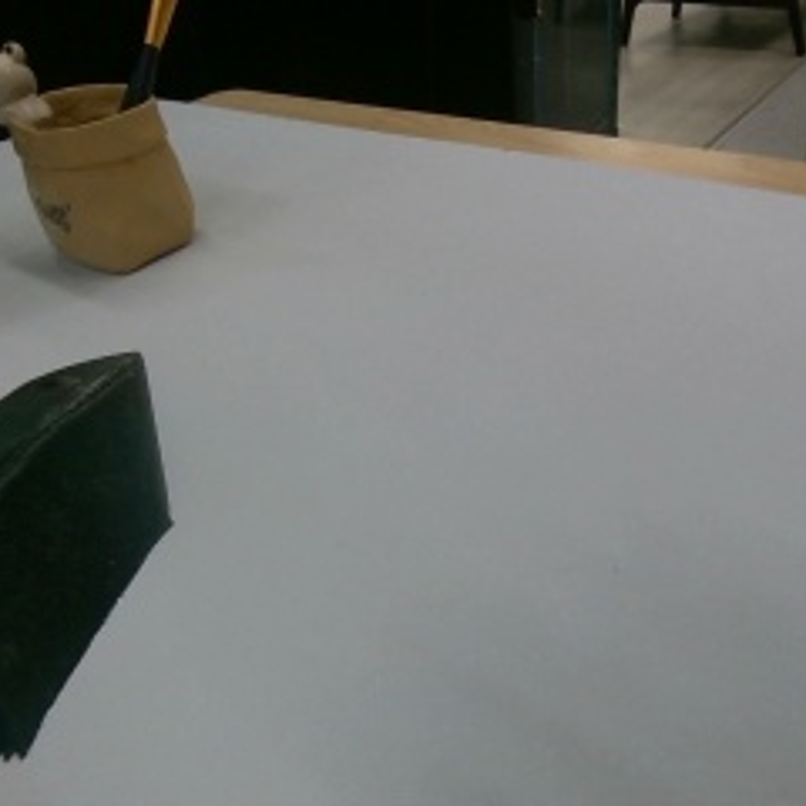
Operator: Before the grasp: does the tan bear pot fit within a 17 cm grip aperture?
Robot: Yes
Operator: What would a ruler say the tan bear pot is, lengthwise (centimetres)? No need to be exact.
Robot: Estimated 11 cm.
Operator: i need the depth for the tan bear pot
Report lengths in centimetres. No need to be exact.
Robot: Around 36 cm.
